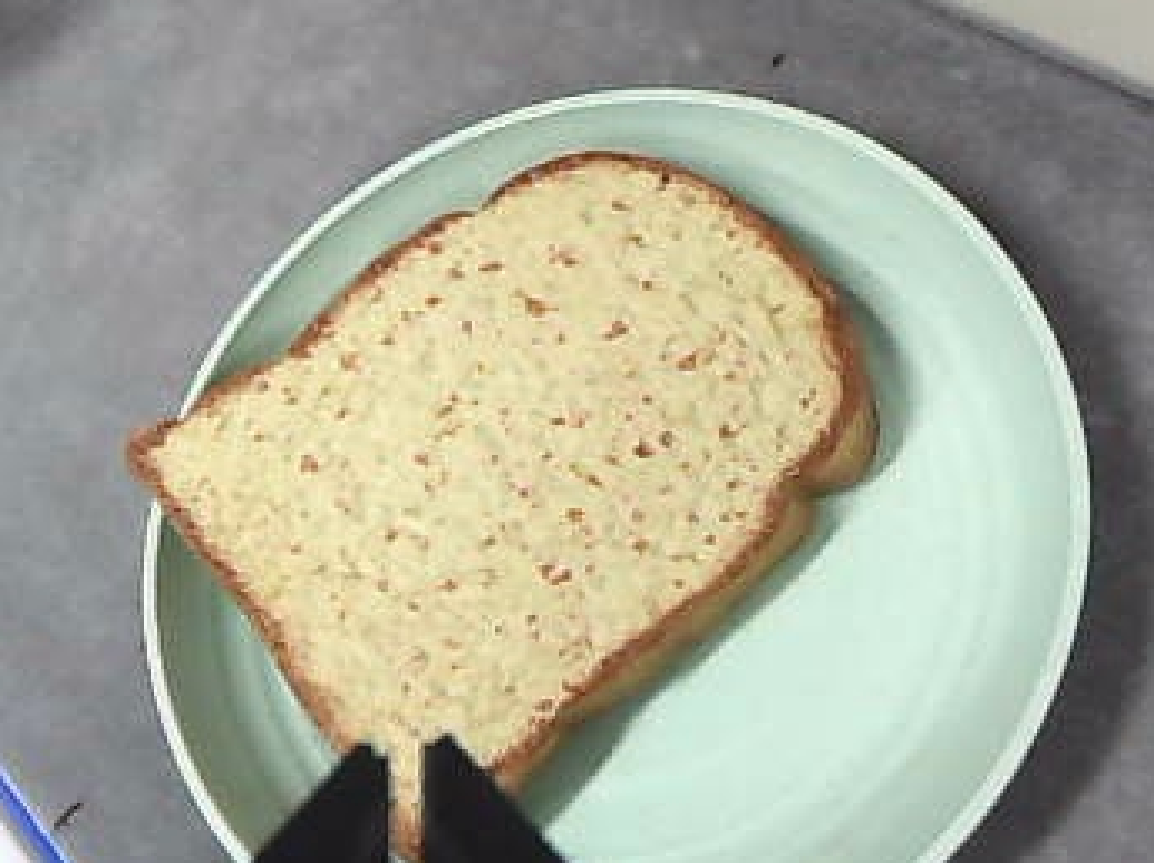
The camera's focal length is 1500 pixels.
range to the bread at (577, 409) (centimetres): 31.6
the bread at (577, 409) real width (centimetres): 13.7
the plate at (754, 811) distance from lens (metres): 0.297
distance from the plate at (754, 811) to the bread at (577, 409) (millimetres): 88
